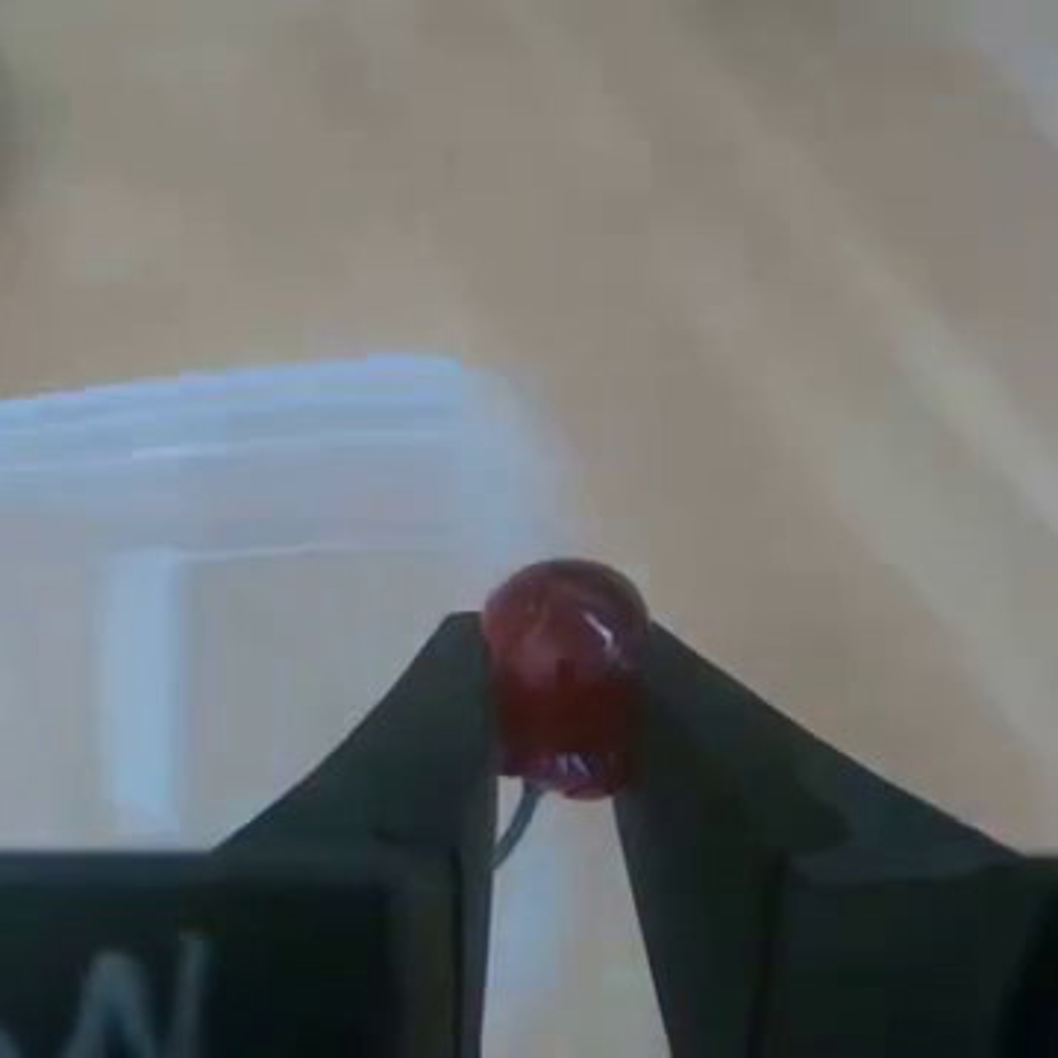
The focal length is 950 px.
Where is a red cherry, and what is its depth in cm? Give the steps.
Location: (562, 618)
Endpoints: (565, 559), (565, 794)
Apparent span = 794 - 559 = 235 px
True span ~ 2.4 cm
Depth = focal length * true span / apparent span = 950 * 2.4 / 235 = 9.7 cm
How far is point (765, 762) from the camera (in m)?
0.071
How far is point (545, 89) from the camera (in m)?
0.268
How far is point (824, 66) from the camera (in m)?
0.243
